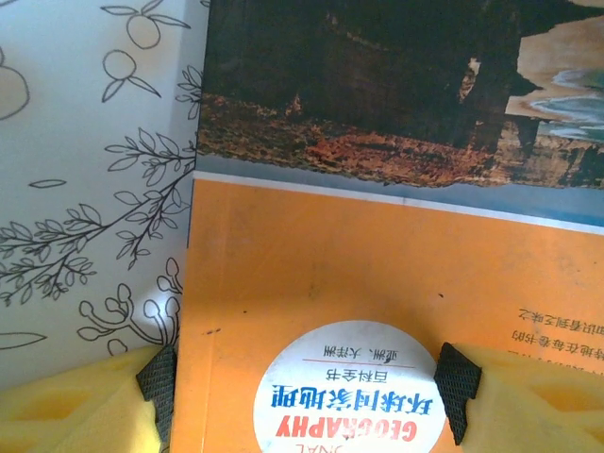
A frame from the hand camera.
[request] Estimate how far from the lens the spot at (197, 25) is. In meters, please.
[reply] I'd estimate 0.082 meters.
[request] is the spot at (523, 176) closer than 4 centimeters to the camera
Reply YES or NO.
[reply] NO
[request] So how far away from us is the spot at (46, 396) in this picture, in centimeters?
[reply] I'd say 6.9 centimeters.
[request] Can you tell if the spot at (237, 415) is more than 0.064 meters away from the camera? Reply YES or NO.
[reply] YES
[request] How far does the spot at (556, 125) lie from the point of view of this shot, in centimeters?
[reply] Roughly 9.6 centimeters from the viewpoint.
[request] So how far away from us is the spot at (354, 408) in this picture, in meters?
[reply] The spot at (354, 408) sits about 0.097 meters away.
